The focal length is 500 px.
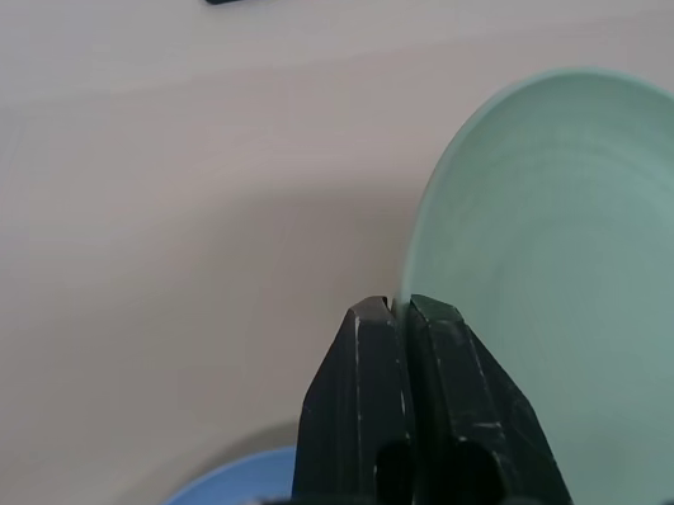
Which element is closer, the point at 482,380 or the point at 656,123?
the point at 482,380

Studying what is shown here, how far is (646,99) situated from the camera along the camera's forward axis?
0.165 meters

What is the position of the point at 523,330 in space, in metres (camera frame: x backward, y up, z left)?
(-0.132, -0.021, -0.050)

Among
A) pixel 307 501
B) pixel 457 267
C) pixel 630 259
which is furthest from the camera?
pixel 630 259

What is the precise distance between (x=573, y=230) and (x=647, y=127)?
0.171 feet

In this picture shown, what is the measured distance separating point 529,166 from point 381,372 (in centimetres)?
9.9

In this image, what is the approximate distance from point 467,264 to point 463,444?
0.071 meters

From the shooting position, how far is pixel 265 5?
415 mm

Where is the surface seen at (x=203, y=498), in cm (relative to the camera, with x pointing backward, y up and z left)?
(-19.9, -9.9, 5.4)

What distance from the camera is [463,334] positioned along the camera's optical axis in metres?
0.077

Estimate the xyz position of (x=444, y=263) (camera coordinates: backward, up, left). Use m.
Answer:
(-0.122, -0.003, -0.027)

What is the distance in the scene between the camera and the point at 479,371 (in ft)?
0.230

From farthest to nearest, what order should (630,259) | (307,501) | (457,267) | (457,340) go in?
(630,259) > (457,267) > (457,340) > (307,501)

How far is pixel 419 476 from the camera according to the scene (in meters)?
0.068

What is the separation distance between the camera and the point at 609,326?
14.9cm

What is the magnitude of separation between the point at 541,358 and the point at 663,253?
74 mm

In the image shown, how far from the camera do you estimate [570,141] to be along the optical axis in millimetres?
154

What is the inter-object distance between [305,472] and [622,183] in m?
0.154

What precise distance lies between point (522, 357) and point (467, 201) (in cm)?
4.4

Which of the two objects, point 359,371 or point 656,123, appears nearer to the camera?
point 359,371

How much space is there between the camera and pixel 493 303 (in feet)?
0.422

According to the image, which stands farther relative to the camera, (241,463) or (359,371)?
(241,463)

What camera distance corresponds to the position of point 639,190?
0.169 metres
